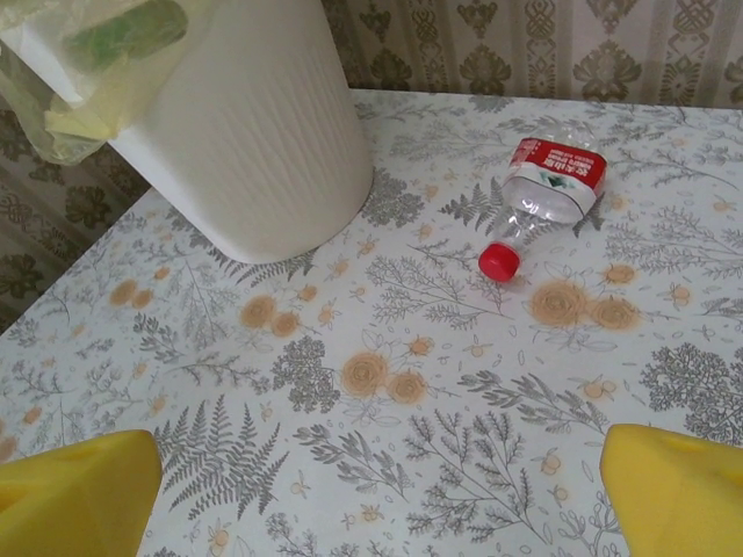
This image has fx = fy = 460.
If x runs from the photo's left edge rightward, is the bottle seen at x=546, y=192's x minus the yellow bag liner seen at x=70, y=82's x positive? Answer in JSON.
Answer:
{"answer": "yes"}
Suppose someone rolled the yellow bag liner seen at x=70, y=82 directly at the bottle seen at x=546, y=192. Would it head toward the right or left of the photo? Answer in JSON.
Answer:
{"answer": "right"}
If you push the bin seen at x=255, y=139 toward the centre of the photo, on which side of it are you, left or right? Answer in JSON.
Answer:
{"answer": "left"}
Which way must the camera pan, left or right, for the bin seen at x=255, y=139 to arrive at the middle of the frame? Answer in JSON.
Answer:
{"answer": "left"}
